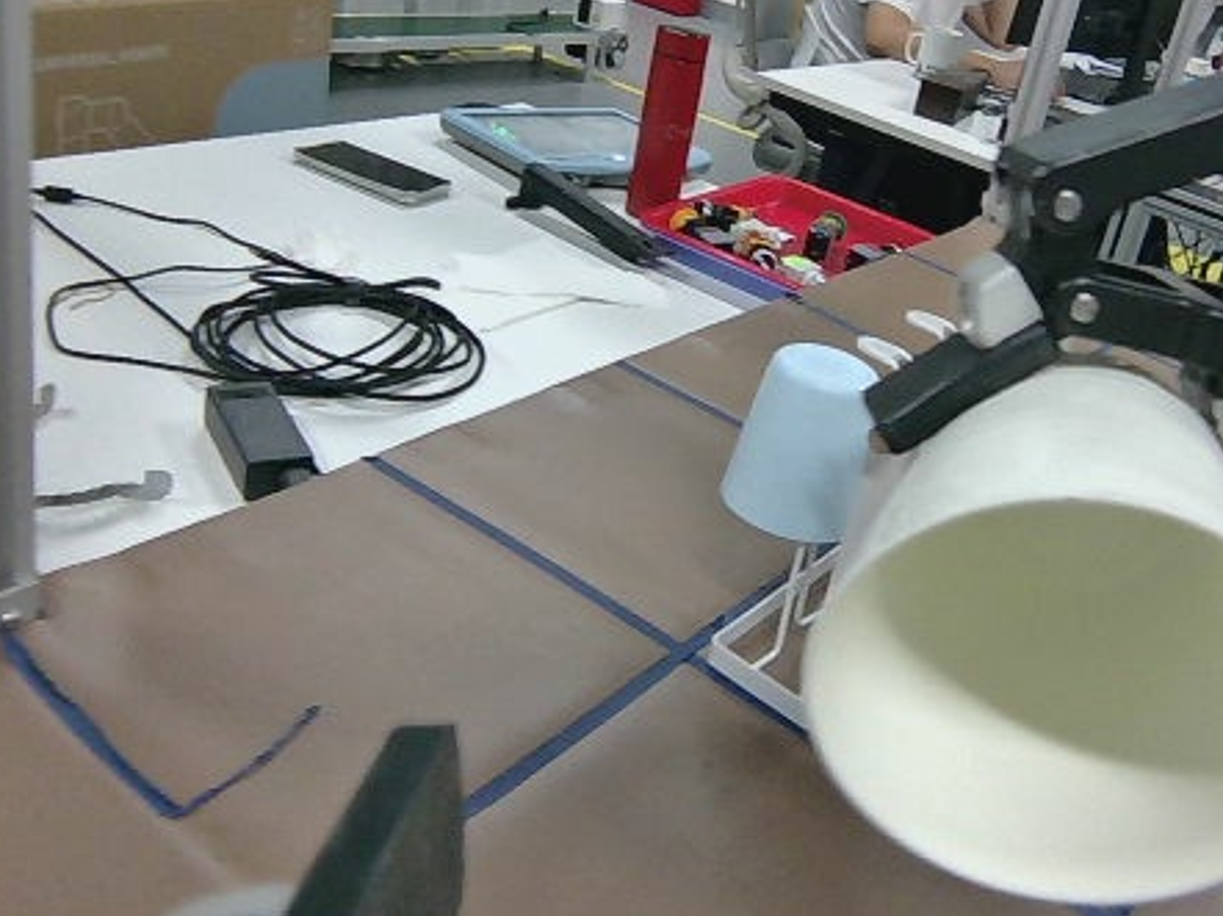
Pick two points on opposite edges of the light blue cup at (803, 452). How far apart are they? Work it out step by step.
True span ≈ 9.8 cm
Edge pixels: (772, 534), (842, 353)
Apparent span = sqrt((842 - 772)^2 + (534 - 353)^2) = 194 px
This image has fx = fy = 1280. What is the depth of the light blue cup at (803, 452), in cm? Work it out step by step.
Distance = focal length * true span / apparent span = 1280 * 9.8 / 194 = 64.7 cm
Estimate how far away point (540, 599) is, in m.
0.69
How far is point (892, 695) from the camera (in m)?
0.21
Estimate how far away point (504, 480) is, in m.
0.79
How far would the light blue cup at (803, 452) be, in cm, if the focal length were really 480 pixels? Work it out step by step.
Distance = focal length * true span / apparent span = 480 * 9.8 / 194 = 24.2 cm
